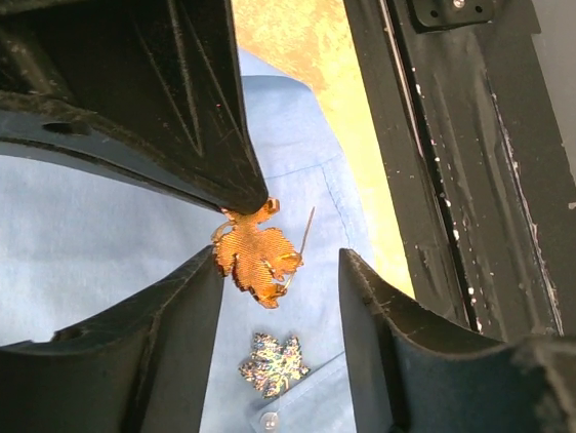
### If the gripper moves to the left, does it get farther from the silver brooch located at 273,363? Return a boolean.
false

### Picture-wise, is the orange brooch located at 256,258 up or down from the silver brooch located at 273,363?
up

